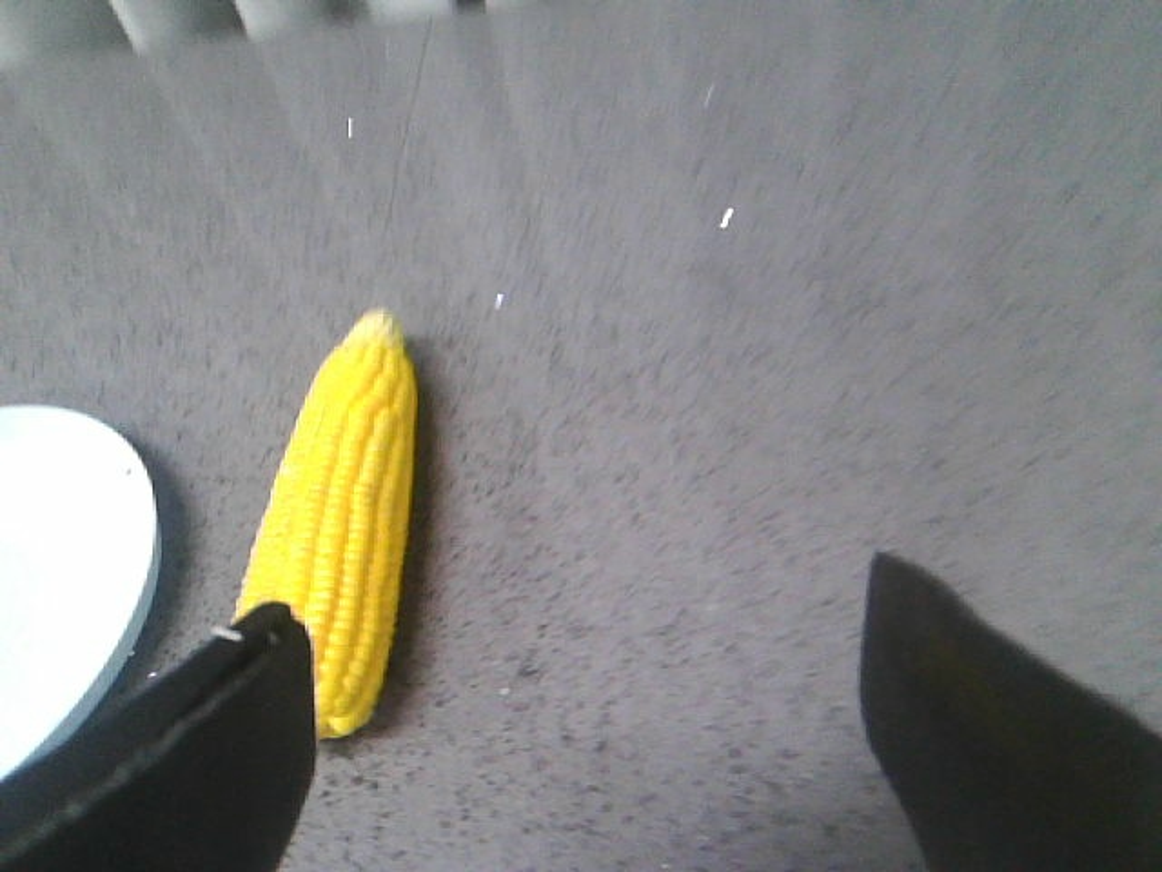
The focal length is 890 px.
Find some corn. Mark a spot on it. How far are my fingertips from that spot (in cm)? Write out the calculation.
Where the fingertips would meet: at (598, 660), depth ≈ 11.7 cm
Corn: at (333, 535), depth ≈ 29.8 cm
Ahead = object depth − fingertip depth = 29.8 − 11.7 = 18.1 cm
Right of the fingertips ≈ -8.4 cm
Down from the fingertips ≈ 0.8 cm
Distance = √(ahead² + right² + down²) = √(18.1² + (-8.4)² + 0.8²) = 20.0 cm
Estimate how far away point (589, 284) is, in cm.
42.0
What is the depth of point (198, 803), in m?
0.086
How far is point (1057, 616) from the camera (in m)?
0.293
